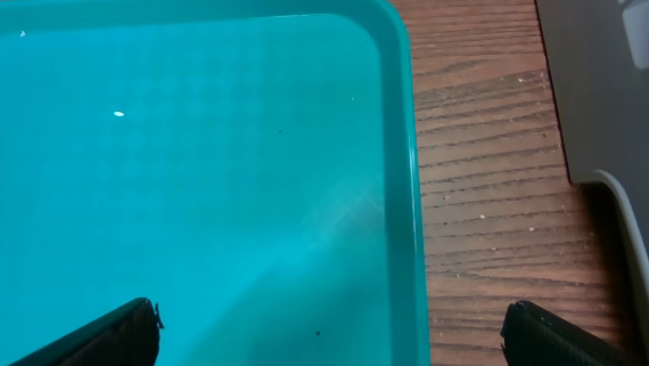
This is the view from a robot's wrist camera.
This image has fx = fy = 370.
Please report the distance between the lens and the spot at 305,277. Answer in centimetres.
It's roughly 19.4 cm from the lens.

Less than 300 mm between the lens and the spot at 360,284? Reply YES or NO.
YES.

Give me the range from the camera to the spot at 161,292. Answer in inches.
The spot at 161,292 sits about 7.8 in away.

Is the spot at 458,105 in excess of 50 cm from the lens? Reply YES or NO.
NO.

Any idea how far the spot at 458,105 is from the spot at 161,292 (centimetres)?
About 19.4 cm apart.

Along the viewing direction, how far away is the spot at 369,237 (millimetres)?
Roughly 195 mm from the viewpoint.

